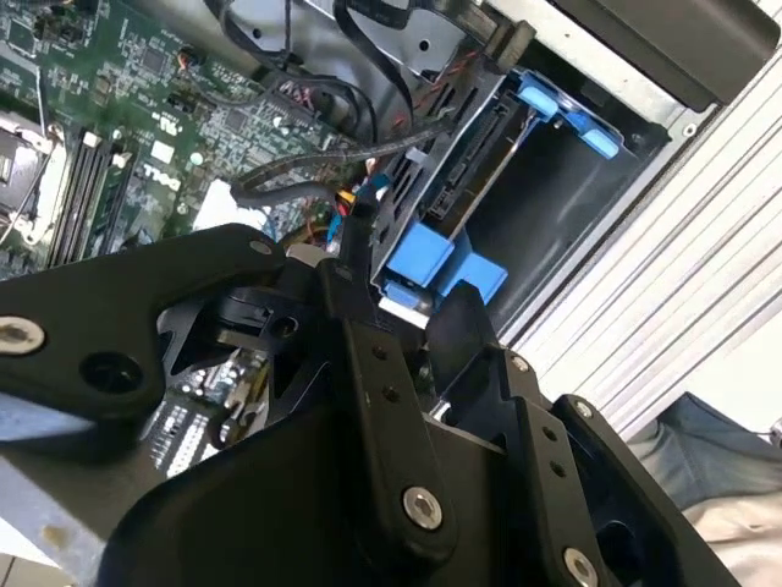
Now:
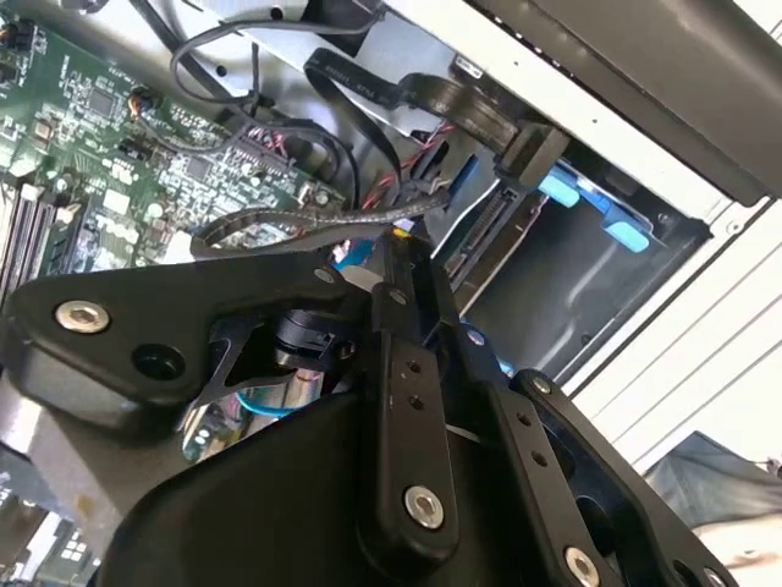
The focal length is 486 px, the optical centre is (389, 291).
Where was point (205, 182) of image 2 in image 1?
[241, 134]
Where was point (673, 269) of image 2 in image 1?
[640, 172]
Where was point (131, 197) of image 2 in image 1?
[175, 148]
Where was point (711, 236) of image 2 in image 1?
[670, 139]
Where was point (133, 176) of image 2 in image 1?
[178, 128]
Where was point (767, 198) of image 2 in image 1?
[715, 105]
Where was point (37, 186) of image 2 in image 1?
[96, 135]
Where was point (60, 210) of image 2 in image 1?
[115, 156]
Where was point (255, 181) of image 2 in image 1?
[285, 131]
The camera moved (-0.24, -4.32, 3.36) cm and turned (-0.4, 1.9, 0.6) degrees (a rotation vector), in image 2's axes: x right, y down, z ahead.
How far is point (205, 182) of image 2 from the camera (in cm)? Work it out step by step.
Same point in image 1: (241, 134)
Lens distortion: small
Without the rotation = (241, 134) rotated by (0.4, -1.9, -0.6) degrees = (221, 130)
Shift in y = 130 - 182 = -52 px
Pixels from centre = 130 - 291 = -161 px
Depth = (focal length * move down - pixels from centre * move ahead) / shift = (486 * (-4.32) - (-161) * 3.36) / (-52) = (-2099.52 - (-540.96)) / (-52) = -1558.56 / (-52) = 30.0 cm
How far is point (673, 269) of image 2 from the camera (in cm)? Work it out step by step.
Same point in image 1: (640, 172)
Lens distortion: small
Without the rotation = (640, 172) rotated by (0.4, -1.9, -0.6) degrees = (619, 168)
Shift in y = 168 - 269 = -101 px
Pixels from centre = 168 - 291 = -123 px
Depth = (focal length * move down - pixels from centre * move ahead) / shift = (486 * (-4.32) - (-123) * 3.36) / (-101) = (-2099.52 - (-413.28)) / (-101) = -1686.24 / (-101) = 16.7 cm
